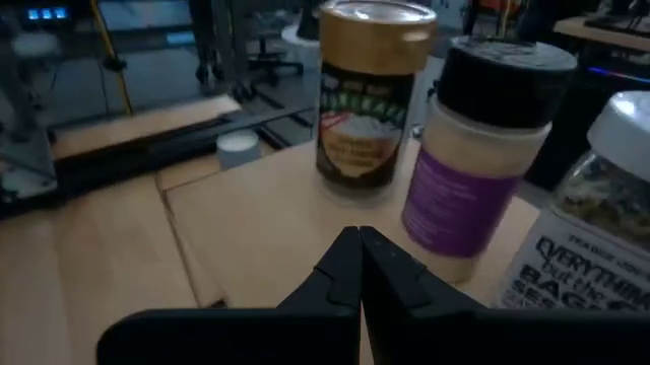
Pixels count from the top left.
**Question:** Please tell me the depth of point column 205, row 304 as seen from the camera. Roughly is fine. Don't use digits.
**Answer:** thirty-one centimetres

**Question:** Please tell me the depth of point column 26, row 260 as seen from the camera. Roughly is fine. Don't use digits.
**Answer:** thirty-four centimetres

**Question:** Please tell me the depth of point column 497, row 157 as seen from the camera. Roughly is fine. Don't use digits.
**Answer:** twelve centimetres

**Question:** Please tell me the depth of point column 266, row 139 as seen from the camera. Roughly is fine. Don't use digits.
**Answer:** fifty-three centimetres

**Question:** Please tell me the depth of point column 161, row 87 as seen from the camera. Roughly is fine. Don't use digits.
**Answer:** two hundred fifty-five centimetres

**Question:** Please tell me the depth of point column 39, row 76 as seen from the camera. Roughly is fine. Don't use digits.
**Answer:** two hundred fifty-three centimetres

**Question:** Find the distance between point column 239, row 35 and the camera. Roughly is fine. Don't use digits.
**Answer:** two hundred twenty-nine centimetres

**Question:** What is the true 3D distance from point column 497, row 157 to point column 205, row 304? Roughly is fine. Don't use digits.
**Answer:** twenty-nine centimetres

